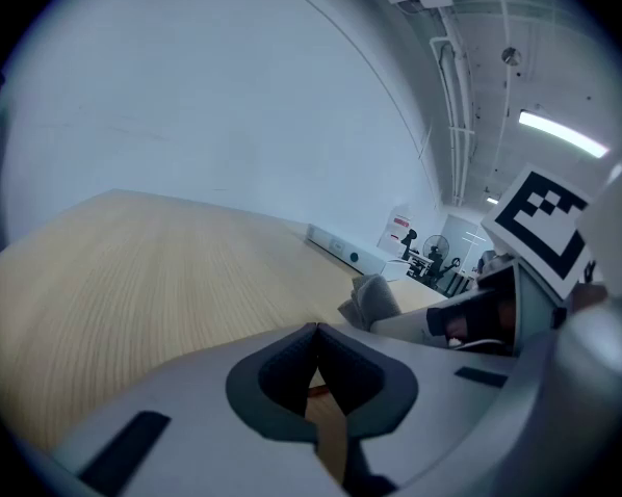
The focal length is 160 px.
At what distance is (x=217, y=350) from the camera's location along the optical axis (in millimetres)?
70

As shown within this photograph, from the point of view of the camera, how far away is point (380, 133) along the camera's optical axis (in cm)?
121.2

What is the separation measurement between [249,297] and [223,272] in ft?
0.20

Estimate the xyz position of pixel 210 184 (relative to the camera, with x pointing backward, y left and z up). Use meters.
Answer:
(-0.633, 0.467, 0.294)

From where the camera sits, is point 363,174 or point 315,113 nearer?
point 315,113

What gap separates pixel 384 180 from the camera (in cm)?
152.3

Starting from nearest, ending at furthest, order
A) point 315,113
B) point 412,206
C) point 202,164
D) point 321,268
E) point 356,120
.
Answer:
point 321,268
point 202,164
point 315,113
point 356,120
point 412,206

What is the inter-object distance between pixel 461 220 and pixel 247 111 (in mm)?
5813

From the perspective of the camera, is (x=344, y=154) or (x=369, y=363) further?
(x=344, y=154)

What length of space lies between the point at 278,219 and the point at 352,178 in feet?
2.56

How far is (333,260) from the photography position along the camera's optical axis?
457 mm

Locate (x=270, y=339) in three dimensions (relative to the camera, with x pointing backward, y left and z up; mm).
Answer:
(-84, 24, -53)

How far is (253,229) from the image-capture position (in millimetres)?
479

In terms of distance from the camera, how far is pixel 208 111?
48.3 cm

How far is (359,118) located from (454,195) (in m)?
4.70

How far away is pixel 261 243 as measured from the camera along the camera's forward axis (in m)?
0.38

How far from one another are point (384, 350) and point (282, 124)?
0.99 metres

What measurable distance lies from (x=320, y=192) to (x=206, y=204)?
0.74 metres

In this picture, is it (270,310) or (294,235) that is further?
(294,235)

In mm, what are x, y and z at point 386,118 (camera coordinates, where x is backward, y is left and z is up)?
(-1180, -735, 1278)

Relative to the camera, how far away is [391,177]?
159.5cm

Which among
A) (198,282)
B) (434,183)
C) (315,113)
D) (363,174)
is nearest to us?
(198,282)

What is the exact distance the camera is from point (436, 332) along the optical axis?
7.9cm
